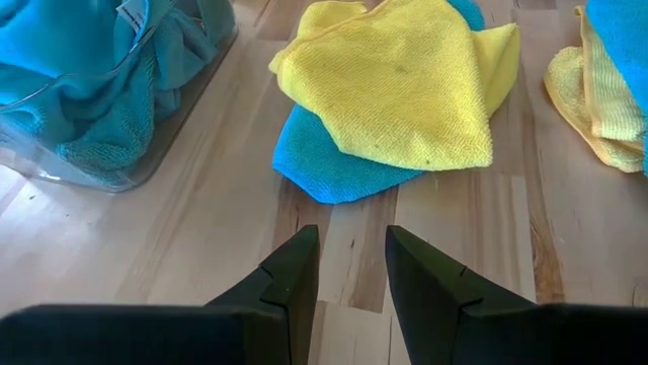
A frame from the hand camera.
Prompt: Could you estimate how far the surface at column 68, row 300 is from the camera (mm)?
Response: 221 millimetres

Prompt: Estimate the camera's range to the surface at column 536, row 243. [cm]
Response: 21 centimetres

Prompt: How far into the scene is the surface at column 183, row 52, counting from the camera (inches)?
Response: 11 inches

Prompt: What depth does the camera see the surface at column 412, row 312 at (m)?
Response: 0.08 metres

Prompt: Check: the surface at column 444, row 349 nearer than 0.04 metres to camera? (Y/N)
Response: N

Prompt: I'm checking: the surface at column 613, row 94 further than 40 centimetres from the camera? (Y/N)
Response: N

